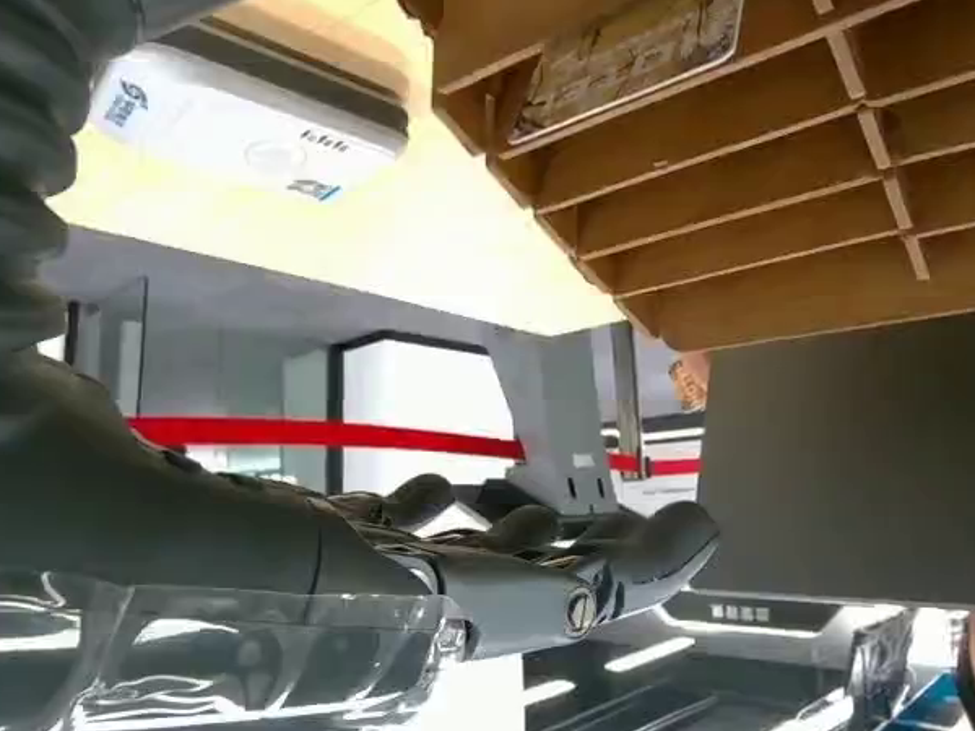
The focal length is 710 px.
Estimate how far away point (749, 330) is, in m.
0.266
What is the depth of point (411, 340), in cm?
374.8
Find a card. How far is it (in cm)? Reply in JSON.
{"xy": [632, 46], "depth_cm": 15.9}
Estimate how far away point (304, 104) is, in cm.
30.7
